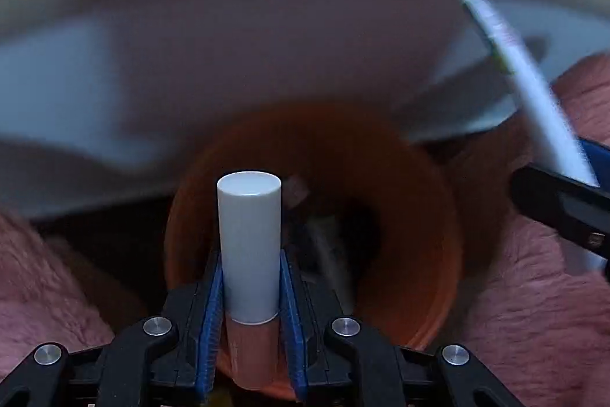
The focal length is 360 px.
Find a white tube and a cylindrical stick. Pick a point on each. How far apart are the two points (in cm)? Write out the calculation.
White tube: at (536, 104), depth ~ 9.0 cm
Cylindrical stick: at (249, 262), depth ~ 10.1 cm
Offset in the image plane ~ 10.7 cm
Depth offset = 10.1 - 9.0 = 1.1 cm
Straight-line distance = sqrt(offset in the image plane**2 + depth offset**2) = sqrt(10.7**2 + 1.1**2) = 10.8 cm
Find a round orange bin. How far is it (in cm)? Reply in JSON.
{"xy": [438, 256], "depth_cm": 28.8}
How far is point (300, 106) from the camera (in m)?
0.284
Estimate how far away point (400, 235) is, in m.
0.348
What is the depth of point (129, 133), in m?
0.266
